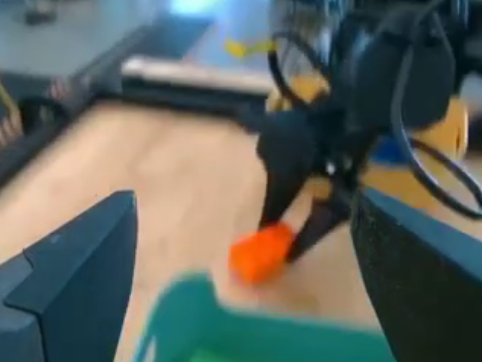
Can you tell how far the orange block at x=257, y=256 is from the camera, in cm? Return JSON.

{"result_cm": 42.4}

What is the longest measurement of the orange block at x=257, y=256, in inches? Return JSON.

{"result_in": 2.4}

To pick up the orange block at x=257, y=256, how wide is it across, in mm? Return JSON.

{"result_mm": 39}

